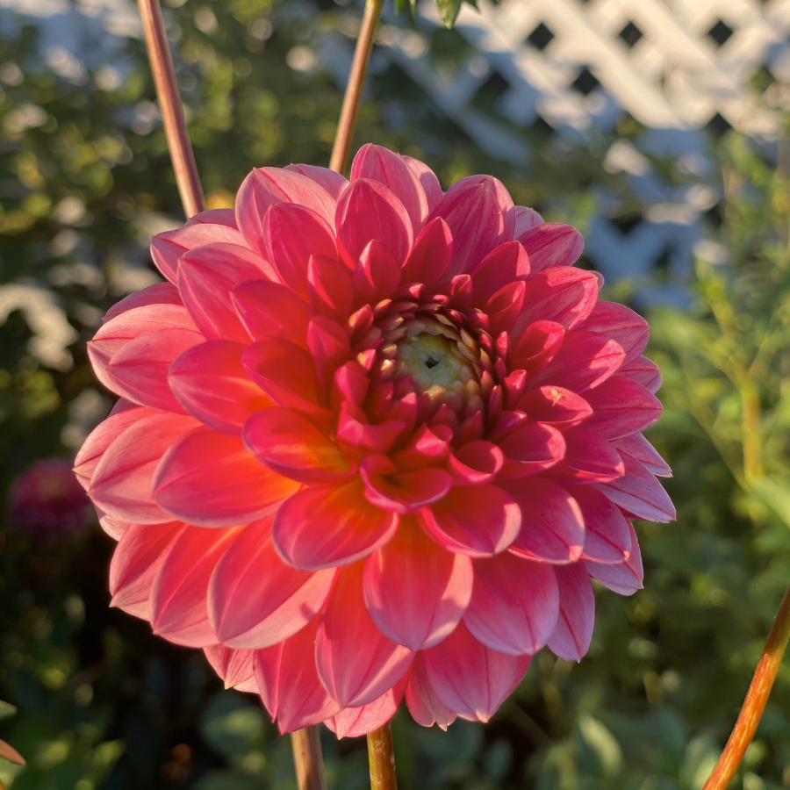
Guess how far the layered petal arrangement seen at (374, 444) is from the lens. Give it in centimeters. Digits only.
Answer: 23.7
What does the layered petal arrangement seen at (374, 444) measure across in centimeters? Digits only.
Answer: 12.7
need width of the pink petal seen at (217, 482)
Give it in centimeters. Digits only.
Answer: 1.9
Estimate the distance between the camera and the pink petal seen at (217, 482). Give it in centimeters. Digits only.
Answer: 22.6
